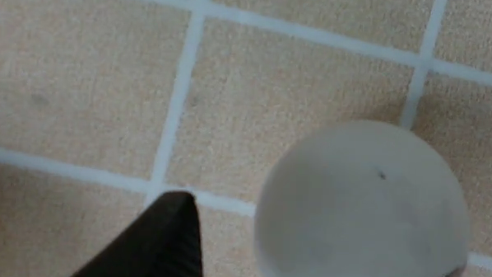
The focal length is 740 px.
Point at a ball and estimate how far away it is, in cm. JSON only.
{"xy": [360, 223], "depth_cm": 12.2}
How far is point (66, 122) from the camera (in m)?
0.153
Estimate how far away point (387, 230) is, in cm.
12.2
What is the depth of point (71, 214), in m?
0.156
